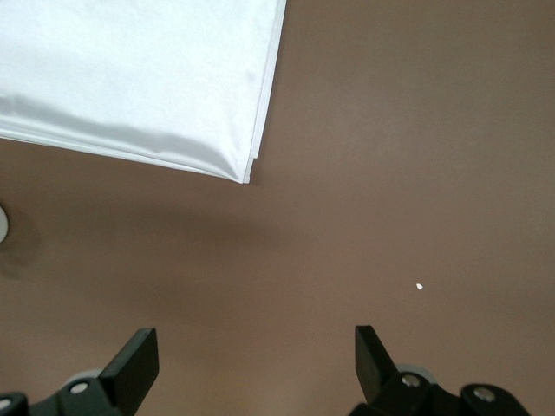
> Checking: how far is the point at column 344, row 318 from my camera right now, in cm? A rough figure will do. Tell me briefly.
53cm from the camera.
> Checking: how far is the tiny white crumb at column 420, row 286 from my camera right now, in cm? A rough figure will do. Tell me briefly.
52cm from the camera.
> Checking: how far is the point at column 249, row 190 from my camera right now, in cm? A rough figure will do. Tell me briefly.
50cm from the camera.
> Checking: how far is the point at column 238, row 297 from my camera right now, in cm? A rough figure will do. Tell me briefly.
53cm from the camera.
> Checking: how far is the point at column 49, row 380 from my camera right now, in cm? A rough figure will do. Tell me briefly.
57cm from the camera.
> Checking: how far is the point at column 60, row 298 from my camera right now, in cm? A rough figure will do. Tell me briefly.
54cm from the camera.
> Can you tell if the point at column 431, row 373 is more than 130cm away from the camera? Write 1 for yes and 0 for no.
0
